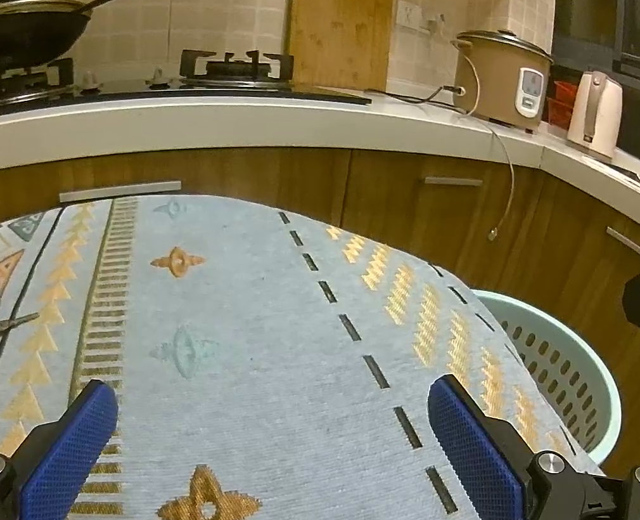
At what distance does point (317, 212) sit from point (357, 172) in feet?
0.263

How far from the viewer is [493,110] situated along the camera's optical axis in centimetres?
85.4

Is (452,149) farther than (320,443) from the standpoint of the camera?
Yes

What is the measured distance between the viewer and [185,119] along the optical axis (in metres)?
0.381

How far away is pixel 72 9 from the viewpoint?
1.386 feet

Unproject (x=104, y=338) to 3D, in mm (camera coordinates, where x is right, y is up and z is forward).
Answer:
(-132, -48, 210)

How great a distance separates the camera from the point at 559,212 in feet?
2.199

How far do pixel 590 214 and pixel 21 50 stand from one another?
101.5cm

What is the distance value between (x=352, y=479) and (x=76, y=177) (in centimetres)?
39.6

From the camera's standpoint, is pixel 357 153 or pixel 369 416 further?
pixel 357 153

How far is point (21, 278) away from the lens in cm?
24.4

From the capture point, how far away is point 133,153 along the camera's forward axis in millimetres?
380

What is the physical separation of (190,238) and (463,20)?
1.271m

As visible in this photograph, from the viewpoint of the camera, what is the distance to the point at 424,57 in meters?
1.105

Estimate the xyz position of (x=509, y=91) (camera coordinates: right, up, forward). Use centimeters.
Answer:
(47.3, 41.1, 81.3)

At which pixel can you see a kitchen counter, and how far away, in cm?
(210, 121), 39.5 cm

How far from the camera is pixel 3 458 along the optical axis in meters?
0.055

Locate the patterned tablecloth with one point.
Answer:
(248, 337)

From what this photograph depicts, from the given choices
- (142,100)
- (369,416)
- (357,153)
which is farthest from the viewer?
(357,153)
